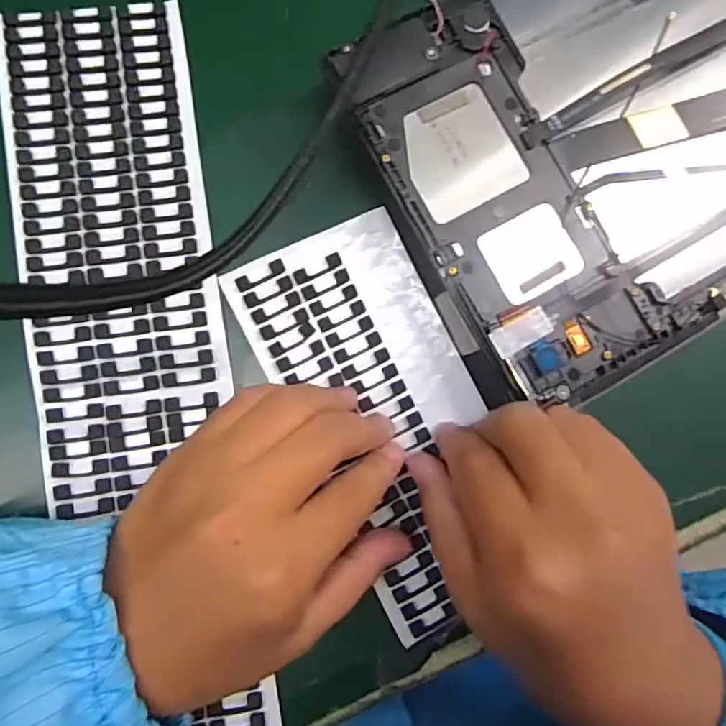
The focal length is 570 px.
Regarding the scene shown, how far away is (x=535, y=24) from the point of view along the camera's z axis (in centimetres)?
21.4

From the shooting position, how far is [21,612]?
14.5 cm

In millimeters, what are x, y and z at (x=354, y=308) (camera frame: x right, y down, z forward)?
(-3, -21, 221)

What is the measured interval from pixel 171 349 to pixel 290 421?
0.069 metres

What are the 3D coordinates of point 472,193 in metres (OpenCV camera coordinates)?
(0.039, -0.061, 0.204)

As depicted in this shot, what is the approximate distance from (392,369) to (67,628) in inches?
5.21

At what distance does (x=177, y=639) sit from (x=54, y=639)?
1.21 inches

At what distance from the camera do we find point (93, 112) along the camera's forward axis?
21.8 centimetres

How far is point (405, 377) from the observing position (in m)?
0.220

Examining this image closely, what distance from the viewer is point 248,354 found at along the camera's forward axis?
0.215 metres

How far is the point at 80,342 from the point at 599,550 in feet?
0.604

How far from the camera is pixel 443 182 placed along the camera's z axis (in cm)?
20.4

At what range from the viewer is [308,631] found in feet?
0.572

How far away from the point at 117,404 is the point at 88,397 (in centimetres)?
1.1

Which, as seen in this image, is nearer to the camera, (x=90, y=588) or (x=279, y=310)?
(x=90, y=588)

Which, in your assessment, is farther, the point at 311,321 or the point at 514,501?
the point at 311,321

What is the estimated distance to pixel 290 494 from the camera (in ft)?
0.519

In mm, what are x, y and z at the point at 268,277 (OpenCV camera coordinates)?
(-36, -33, 217)

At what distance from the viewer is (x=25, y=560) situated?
0.155 metres

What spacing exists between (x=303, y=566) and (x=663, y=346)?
0.148 meters

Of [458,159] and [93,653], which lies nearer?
[93,653]
